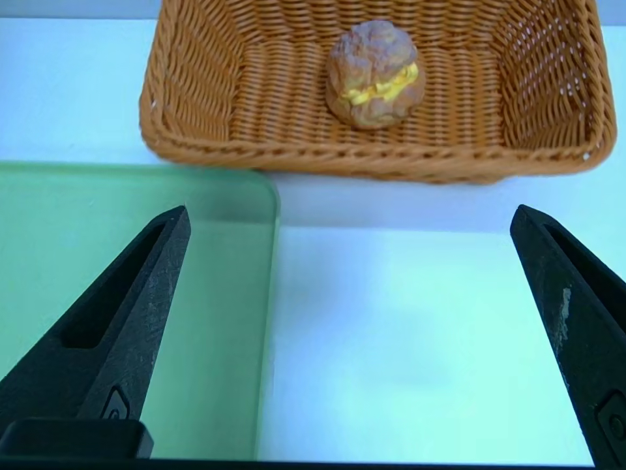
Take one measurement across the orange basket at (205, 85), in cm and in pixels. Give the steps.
Physical span ≈ 29.3 cm
Opposite edges: (142, 92), (611, 92)
Apparent span = 611 - 142 = 469 px
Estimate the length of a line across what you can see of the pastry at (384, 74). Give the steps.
Physical span ≈ 7.2 cm
Opposite edges: (327, 74), (424, 74)
Apparent span = 424 - 327 = 97 px
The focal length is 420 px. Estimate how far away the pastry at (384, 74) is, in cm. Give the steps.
Distance from the camera = focal length · physical span / apparent span = 420 · 7.2 / 97 = 31.2 cm
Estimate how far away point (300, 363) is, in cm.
29.8
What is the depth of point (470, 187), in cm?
33.7
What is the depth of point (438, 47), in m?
0.365
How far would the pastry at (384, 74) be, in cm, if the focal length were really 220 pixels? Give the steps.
Distance from the camera = focal length · physical span / apparent span = 220 · 7.2 / 97 = 16.3 cm
